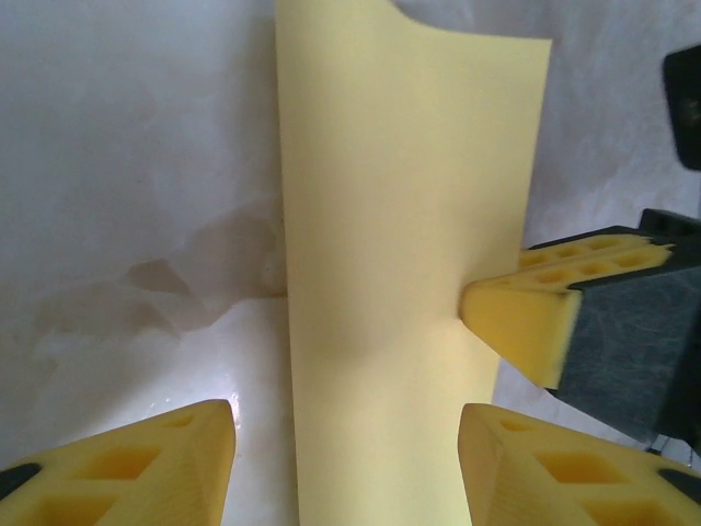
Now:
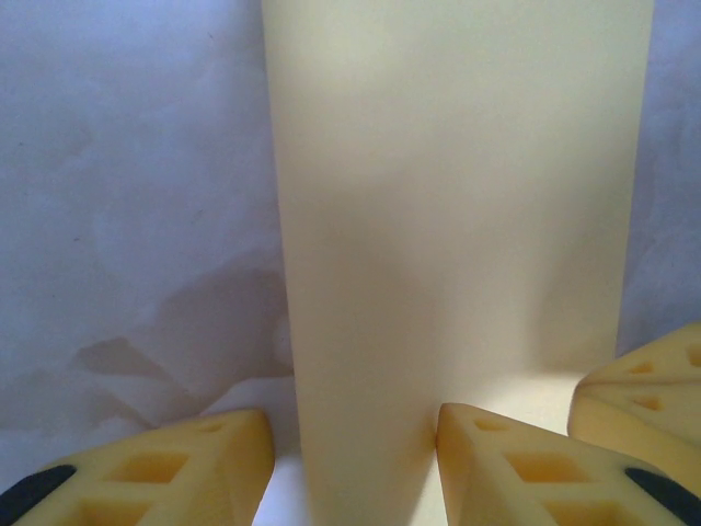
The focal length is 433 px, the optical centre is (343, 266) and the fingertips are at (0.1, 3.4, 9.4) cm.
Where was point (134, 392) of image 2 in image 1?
[166, 305]
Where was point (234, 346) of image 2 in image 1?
[238, 273]
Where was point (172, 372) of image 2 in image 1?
[194, 290]
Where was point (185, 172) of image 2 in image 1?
[214, 142]
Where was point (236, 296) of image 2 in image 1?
[240, 235]
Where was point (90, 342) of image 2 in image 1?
[140, 261]
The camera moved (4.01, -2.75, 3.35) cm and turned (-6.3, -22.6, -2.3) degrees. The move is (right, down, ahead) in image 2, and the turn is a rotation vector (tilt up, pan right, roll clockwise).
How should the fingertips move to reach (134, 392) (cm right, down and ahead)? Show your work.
Match in image 1: (166, 305)
Lens distortion: small
Corrected for the turn = (166, 305) rotated by (6.3, 22.6, 2.3) degrees = (346, 252)
Shift in x = 346 - 134 = 212 px
Pixels from centre = 346 - 343 = 3 px
Depth = (focal length * move right - pixels from centre * move ahead) / shift = (433 * 4.01 - 3 * 3.35) / 212 = (1736.33 - 10.05) / 212 = 1726.28 / 212 = 8.1 cm
Right of the camera = (x - centre x) * depth / focal length = (134 - 343) * 8.1 / 433 = -3.9 cm
Down from the camera = (y - centre y) * depth / focal length = (392 - 266) * 8.1 / 433 = 2.4 cm
Offset = (right, down, depth) - fingertips = (-3.9, 2.4, 8.1) - (0.1, 3.4, 9.4) = (-4.0, -1.0, -1.3) cm
Between the fingers? maybe
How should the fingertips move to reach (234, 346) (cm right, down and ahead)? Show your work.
Match in image 1: (238, 273)
Lens distortion: small
Corrected for the turn = (238, 273) rotated by (6.3, 22.6, 2.3) degrees = (412, 224)
Shift in x = 412 - 234 = 178 px
Pixels from centre = 412 - 343 = 69 px
Depth = (focal length * move right - pixels from centre * move ahead) / shift = (433 * 4.01 - 69 * 3.35) / 178 = (1736.33 - 231.15) / 178 = 1505.18 / 178 = 8.5 cm
Right of the camera = (x - centre x) * depth / focal length = (234 - 343) * 8.5 / 433 = -2.1 cm
Down from the camera = (y - centre y) * depth / focal length = (346 - 266) * 8.5 / 433 = 1.6 cm
Offset = (right, down, depth) - fingertips = (-2.1, 1.6, 8.5) - (0.1, 3.4, 9.4) = (-2.2, -1.8, -0.9) cm
Between the fingers? no
